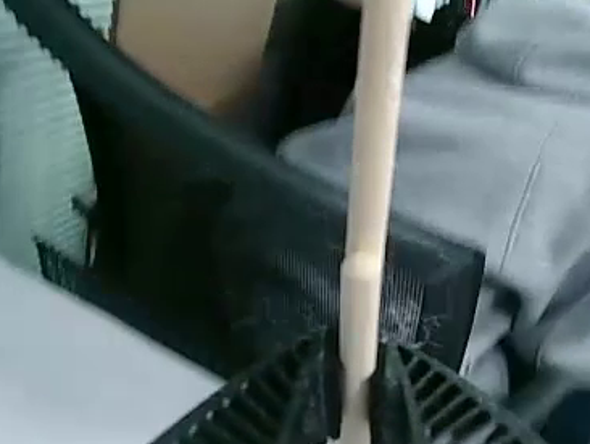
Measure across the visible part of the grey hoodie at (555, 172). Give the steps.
Physical span ≈ 43.7 cm
Edges: (545, 2), (568, 385)
Span in the image = sqrt((568 - 545)^2 + (385 - 2)^2) = 384 px
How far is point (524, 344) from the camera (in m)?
0.841
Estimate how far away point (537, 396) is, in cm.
80.7
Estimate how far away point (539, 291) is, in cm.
74.7
